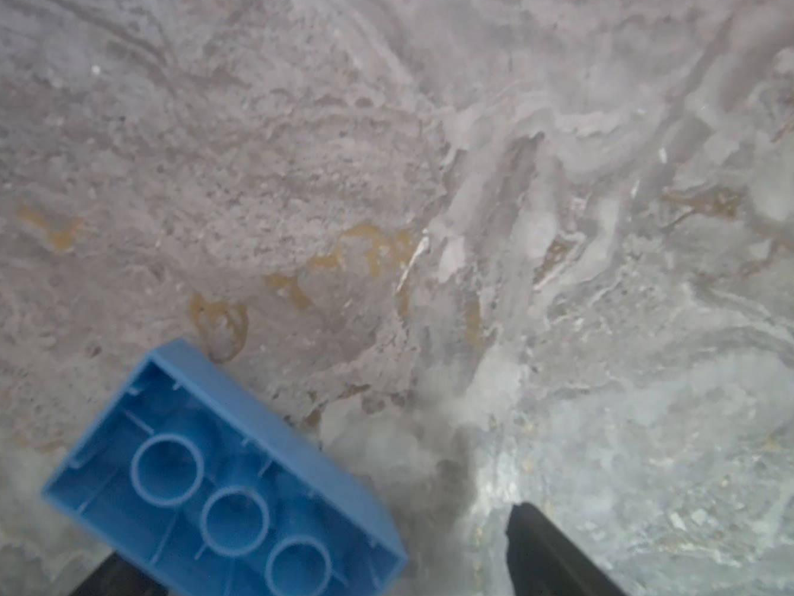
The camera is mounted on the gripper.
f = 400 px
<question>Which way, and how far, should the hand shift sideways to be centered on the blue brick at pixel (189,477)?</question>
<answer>2.8 centimetres to the left</answer>
